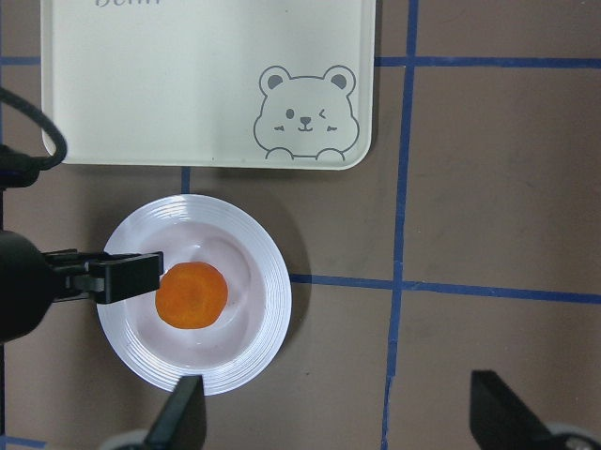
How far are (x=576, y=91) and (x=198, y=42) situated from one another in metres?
0.397

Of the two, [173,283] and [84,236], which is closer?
[173,283]

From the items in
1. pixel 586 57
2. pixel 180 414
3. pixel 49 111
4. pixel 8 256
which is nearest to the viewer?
pixel 180 414

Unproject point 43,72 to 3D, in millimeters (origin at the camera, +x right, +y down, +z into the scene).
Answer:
(-298, -176, 501)

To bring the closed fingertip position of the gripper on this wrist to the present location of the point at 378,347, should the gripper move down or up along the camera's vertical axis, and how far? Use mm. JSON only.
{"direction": "down", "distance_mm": 77}

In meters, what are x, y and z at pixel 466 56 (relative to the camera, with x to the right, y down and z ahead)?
(0.168, -0.173, 0.448)

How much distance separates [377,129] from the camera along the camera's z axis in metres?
0.465

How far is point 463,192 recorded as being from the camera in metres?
0.458

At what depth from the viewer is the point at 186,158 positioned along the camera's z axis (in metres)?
0.493

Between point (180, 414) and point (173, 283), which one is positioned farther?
point (173, 283)

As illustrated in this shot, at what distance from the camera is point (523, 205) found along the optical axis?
0.450 metres

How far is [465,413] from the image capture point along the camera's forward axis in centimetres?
47.3

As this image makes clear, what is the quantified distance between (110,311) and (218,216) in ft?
0.547

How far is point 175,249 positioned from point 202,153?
4.44 inches

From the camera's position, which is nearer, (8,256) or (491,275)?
(8,256)

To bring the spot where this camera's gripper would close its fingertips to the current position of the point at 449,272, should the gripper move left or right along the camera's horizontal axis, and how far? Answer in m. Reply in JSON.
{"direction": "right", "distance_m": 0.145}

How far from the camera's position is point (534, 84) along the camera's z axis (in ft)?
1.446

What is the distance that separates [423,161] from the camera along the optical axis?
461 mm

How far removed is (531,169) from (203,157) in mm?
348

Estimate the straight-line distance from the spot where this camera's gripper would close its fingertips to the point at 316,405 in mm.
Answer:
367

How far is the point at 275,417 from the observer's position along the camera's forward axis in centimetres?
50.4

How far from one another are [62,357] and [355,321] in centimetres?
36.2

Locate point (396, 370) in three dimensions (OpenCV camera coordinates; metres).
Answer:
(0.104, 0.161, 0.480)

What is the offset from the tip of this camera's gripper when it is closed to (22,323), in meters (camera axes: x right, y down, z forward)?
(-0.171, -0.001, 0.087)

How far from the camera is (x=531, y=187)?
0.448 meters

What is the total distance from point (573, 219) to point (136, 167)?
0.475 m

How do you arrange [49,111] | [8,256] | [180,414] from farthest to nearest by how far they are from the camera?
[49,111] > [8,256] > [180,414]
